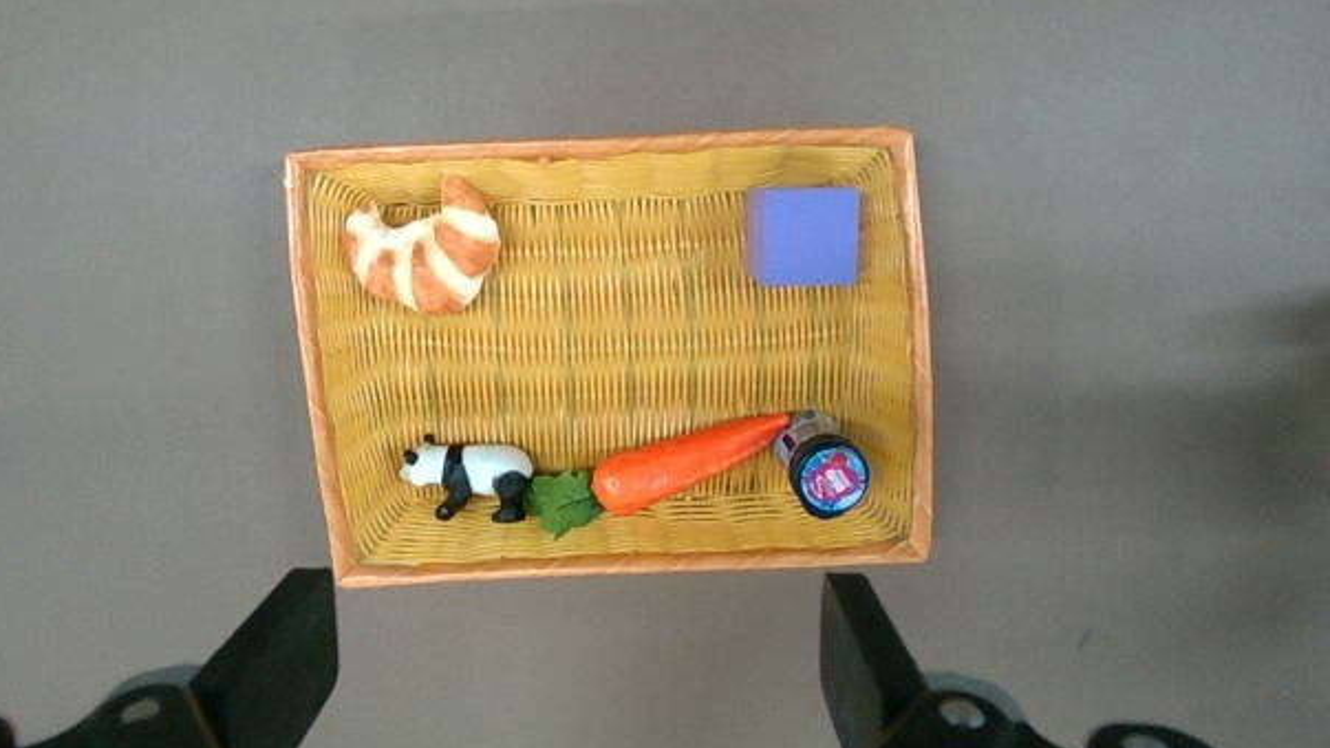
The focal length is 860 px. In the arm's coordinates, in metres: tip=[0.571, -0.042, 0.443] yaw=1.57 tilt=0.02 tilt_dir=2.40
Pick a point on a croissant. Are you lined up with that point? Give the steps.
Croissant: at (426, 265)
Where the gripper would land: (609, 346)
Gap right in the image ≈ -0.116 m
Gap up in the image ≈ 0.061 m
Image right, in the arm's axes = (cos(yaw), sin(yaw)) = (cos(1.57), sin(1.57)) = (0.001, 1.000)
Image up, in the arm's axes = (-sin(yaw), cos(yaw)) = (-1.000, 0.001)
Move = gap right × image right + gap up × image up = -0.116 × (0.001, 1.000) + 0.061 × (-1.000, 0.001) = (-0.061, -0.116) m
Goal = tip + move = (0.571, -0.042) + (-0.061, -0.116) = (0.510, -0.158) m
Length of the move = √((-0.061)² + (-0.116)²) = 0.131 m
Lined up (within 0.02 m)? 0.131 ≥ 0.02, so no
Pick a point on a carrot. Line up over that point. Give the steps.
Carrot: at (656, 471)
Where the gripper would land: (609, 346)
Gap right in the image ≈ 0.030 m
Gap up in the image ≈ -0.083 m
Image right, in the arm's axes = (cos(yaw), sin(yaw)) = (cos(1.57), sin(1.57)) = (0.001, 1.000)
Image up, in the arm's axes = (-sin(yaw), cos(yaw)) = (-1.000, 0.001)
Move = gap right × image right + gap up × image up = 0.030 × (0.001, 1.000) + (-0.083) × (-1.000, 0.001) = (0.083, 0.030) m
Goal = tip + move = (0.571, -0.042) + (0.083, 0.030) = (0.654, -0.012) m
Length of the move = √(0.083² + 0.030²) = 0.088 m
Lined up before moving (within 0.02 m)? 0.088 ≥ 0.02, so no
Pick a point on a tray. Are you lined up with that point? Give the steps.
Tray: at (616, 332)
Where the gripper would land: (609, 346)
Gap right in the image ≈ 0.005 m
Gap up in the image ≈ 0.010 m
Image right, in the arm's axes = (cos(yaw), sin(yaw)) = (cos(1.57), sin(1.57)) = (0.001, 1.000)
Image up, in the arm's axes = (-sin(yaw), cos(yaw)) = (-1.000, 0.001)
Move = gap right × image right + gap up × image up = 0.005 × (0.001, 1.000) + 0.010 × (-1.000, 0.001) = (-0.010, 0.005) m
Goal = tip + move = (0.571, -0.042) + (-0.010, 0.005) = (0.561, -0.037) m
Length of the move = √((-0.010)² + 0.005²) = 0.011 m
Lined up (within 0.02 m)? 0.011 < 0.02, so yes
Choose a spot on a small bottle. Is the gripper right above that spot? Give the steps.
Small bottle: at (828, 468)
Where the gripper would land: (609, 346)
Gap right in the image ≈ 0.135 m
Gap up in the image ≈ -0.069 m
Image right, in the arm's axes = (cos(yaw), sin(yaw)) = (cos(1.57), sin(1.57)) = (0.001, 1.000)
Image up, in the arm's axes = (-sin(yaw), cos(yaw)) = (-1.000, 0.001)
Move = gap right × image right + gap up × image up = 0.135 × (0.001, 1.000) + (-0.069) × (-1.000, 0.001) = (0.069, 0.135) m
Goal = tip + move = (0.571, -0.042) + (0.069, 0.135) = (0.640, 0.093) m
Length of the move = √(0.069² + 0.135²) = 0.152 m
Lined up (within 0.02 m)? 0.152 ≥ 0.02, so no
